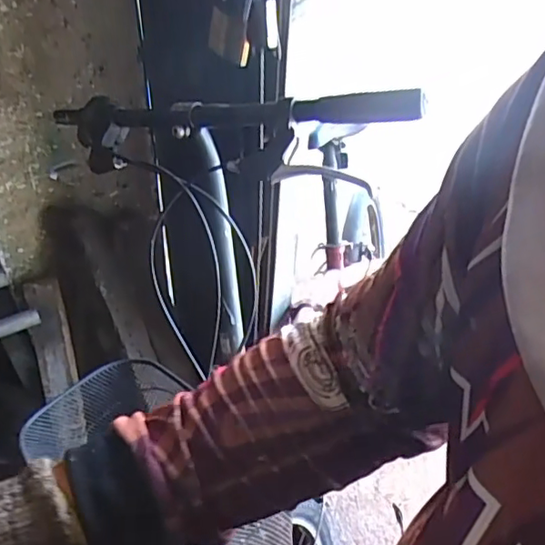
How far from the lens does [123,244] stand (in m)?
1.029

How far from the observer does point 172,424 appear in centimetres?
34.6

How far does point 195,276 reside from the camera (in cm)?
117.1

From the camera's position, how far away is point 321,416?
1.149 feet

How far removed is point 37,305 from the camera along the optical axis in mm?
1027

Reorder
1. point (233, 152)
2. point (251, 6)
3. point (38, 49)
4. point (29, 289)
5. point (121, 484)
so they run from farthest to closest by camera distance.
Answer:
1. point (29, 289)
2. point (38, 49)
3. point (233, 152)
4. point (251, 6)
5. point (121, 484)

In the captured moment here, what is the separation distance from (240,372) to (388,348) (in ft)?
0.320

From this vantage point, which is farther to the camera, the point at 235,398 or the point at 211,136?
the point at 211,136

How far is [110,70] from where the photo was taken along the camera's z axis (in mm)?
915

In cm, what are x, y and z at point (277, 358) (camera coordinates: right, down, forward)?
(0.3, 5.5, 36.6)

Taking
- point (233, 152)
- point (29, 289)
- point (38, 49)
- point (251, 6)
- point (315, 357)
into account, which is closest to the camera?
point (315, 357)

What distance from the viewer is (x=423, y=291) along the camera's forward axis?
28.4cm

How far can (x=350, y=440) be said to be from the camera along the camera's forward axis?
1.158 ft

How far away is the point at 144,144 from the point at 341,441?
71.7 cm

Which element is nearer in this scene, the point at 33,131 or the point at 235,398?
the point at 235,398

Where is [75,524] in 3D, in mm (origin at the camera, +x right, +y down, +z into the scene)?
(-107, 137, 310)

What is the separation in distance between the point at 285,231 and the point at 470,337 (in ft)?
3.560

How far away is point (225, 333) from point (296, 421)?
436mm

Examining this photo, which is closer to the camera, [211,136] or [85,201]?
[211,136]

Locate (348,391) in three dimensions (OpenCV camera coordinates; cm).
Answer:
(4.6, 7.2, 35.2)

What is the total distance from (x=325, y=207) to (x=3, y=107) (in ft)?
2.240

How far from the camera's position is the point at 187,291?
3.874 feet

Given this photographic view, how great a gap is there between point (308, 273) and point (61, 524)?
1107 mm
